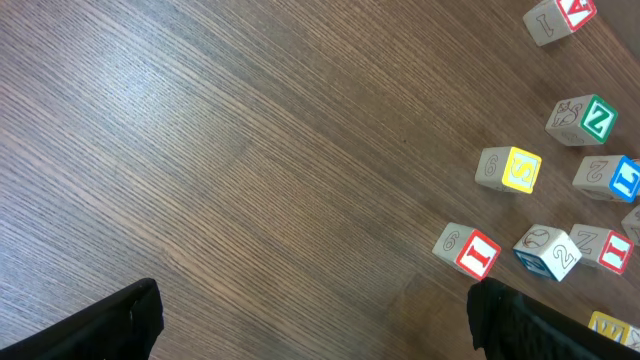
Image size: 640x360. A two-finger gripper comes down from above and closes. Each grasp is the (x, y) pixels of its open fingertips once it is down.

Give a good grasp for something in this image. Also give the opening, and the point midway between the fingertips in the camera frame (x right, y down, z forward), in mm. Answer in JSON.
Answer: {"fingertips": [[550, 149], [584, 94]], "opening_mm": 60, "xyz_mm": [215, -52, 280]}

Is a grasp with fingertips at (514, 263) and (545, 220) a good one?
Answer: Yes

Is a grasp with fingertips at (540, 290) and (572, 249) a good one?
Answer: No

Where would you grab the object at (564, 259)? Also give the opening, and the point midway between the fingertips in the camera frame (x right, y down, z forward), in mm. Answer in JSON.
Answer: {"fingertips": [[524, 294], [534, 201]], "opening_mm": 80, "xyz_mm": [178, 58, 275]}

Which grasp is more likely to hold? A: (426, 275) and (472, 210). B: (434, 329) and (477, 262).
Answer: A

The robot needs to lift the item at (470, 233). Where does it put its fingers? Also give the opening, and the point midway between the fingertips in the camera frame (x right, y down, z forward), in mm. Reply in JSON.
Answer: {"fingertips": [[451, 296], [467, 196]], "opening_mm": 82, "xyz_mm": [111, 52, 260]}

